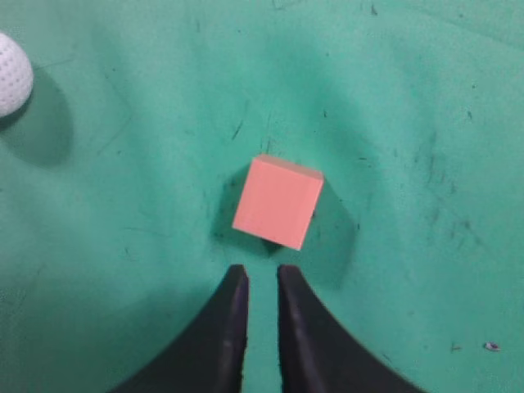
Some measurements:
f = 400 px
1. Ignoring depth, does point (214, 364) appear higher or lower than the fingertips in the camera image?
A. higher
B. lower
B.
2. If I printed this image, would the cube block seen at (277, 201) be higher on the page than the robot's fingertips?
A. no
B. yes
B.
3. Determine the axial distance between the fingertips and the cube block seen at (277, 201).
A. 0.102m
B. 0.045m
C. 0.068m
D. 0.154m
B.
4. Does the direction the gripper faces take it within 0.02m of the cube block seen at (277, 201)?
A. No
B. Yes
B.
